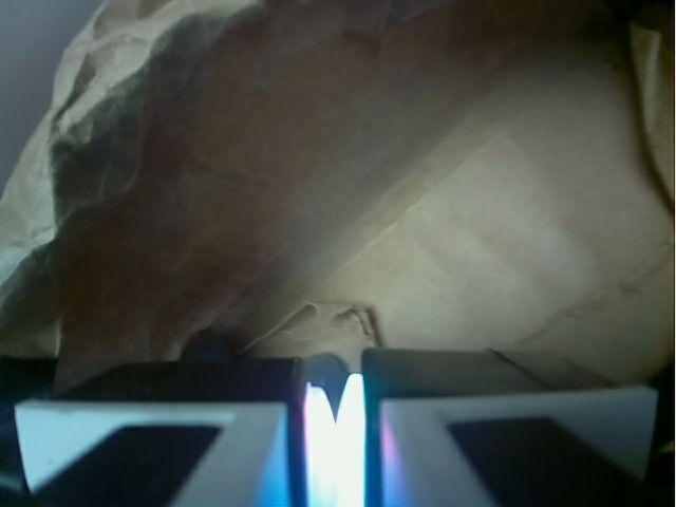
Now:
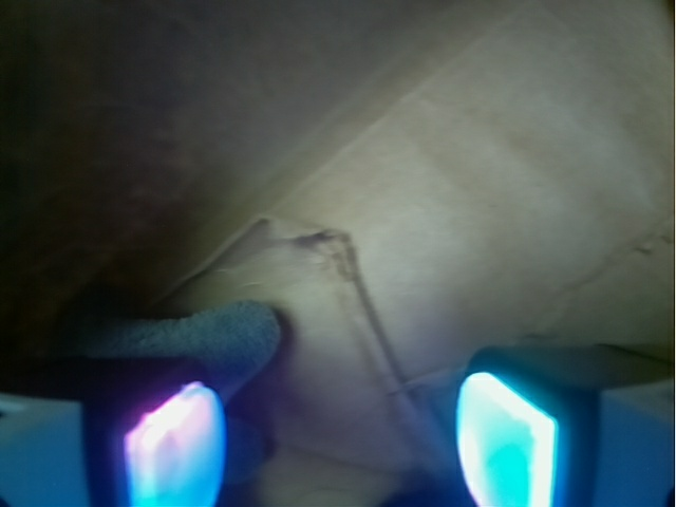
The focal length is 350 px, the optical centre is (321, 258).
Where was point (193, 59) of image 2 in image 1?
[269, 196]
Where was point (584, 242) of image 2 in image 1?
[533, 310]
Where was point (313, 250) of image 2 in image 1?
[345, 318]
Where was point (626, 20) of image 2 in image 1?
[573, 142]
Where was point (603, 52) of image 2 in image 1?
[551, 171]
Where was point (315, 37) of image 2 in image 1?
[346, 172]
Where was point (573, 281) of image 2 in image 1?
[525, 337]
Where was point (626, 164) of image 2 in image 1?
[565, 254]
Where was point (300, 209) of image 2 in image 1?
[339, 285]
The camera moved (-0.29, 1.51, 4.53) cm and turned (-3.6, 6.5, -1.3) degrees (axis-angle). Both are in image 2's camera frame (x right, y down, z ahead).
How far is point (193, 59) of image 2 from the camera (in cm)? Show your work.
Match in image 1: (269, 196)
Lens distortion: too large to triangulate
Estimated depth ≈ 7.8 cm
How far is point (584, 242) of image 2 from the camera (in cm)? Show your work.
Match in image 1: (533, 310)
Lens distortion: too large to triangulate
Estimated depth ≈ 7.6 cm
